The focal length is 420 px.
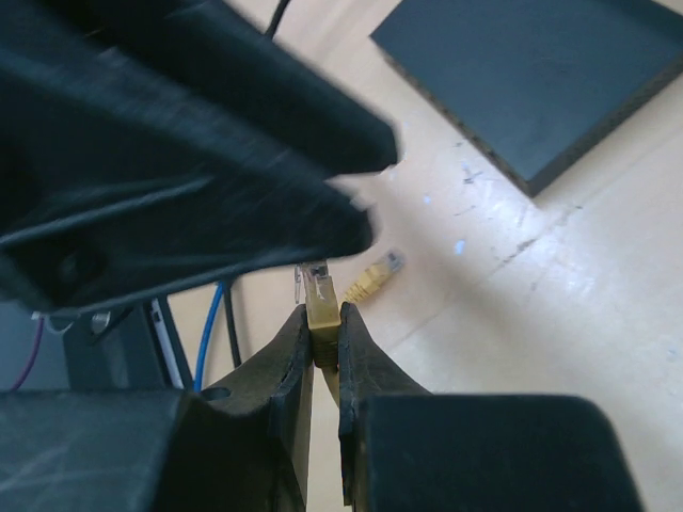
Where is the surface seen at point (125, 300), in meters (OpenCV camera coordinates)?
(-0.058, 0.011, 0.111)

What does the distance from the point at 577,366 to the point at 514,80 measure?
5.98 inches

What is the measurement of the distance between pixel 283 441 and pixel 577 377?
0.610 feet

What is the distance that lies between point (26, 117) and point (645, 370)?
9.34 inches

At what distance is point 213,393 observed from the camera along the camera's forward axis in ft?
0.240

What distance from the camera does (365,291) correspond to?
268mm

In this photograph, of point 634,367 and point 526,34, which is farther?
point 526,34

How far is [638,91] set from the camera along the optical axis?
0.195m

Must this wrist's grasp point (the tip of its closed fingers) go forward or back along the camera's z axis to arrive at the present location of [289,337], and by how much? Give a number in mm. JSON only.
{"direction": "back", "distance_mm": 39}

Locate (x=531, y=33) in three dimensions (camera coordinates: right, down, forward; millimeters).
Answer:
(102, -123, 227)

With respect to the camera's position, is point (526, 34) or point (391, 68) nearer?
point (526, 34)

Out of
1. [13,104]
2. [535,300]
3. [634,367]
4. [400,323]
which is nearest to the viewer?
[13,104]

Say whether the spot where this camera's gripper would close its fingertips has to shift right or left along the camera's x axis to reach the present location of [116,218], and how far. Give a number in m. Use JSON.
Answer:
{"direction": "left", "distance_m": 0.046}

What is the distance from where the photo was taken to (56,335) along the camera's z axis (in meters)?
0.470

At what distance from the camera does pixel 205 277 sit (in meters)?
0.103

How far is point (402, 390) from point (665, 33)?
21.9 centimetres

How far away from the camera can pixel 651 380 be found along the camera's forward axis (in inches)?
7.32

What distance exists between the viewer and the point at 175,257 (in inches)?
3.98

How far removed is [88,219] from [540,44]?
233 millimetres

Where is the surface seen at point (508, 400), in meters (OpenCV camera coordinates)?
(0.013, 0.011, 0.034)

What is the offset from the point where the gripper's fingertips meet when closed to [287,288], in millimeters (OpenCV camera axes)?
(-36, 2, 162)

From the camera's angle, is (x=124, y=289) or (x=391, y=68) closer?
(x=124, y=289)

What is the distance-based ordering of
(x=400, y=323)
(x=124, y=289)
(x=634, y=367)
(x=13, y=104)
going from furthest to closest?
(x=400, y=323) → (x=634, y=367) → (x=124, y=289) → (x=13, y=104)

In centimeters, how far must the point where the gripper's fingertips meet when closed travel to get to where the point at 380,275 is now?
12.1

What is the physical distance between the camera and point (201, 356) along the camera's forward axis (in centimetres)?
33.1

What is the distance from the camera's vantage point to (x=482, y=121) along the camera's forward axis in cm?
23.2

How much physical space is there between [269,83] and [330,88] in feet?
0.055
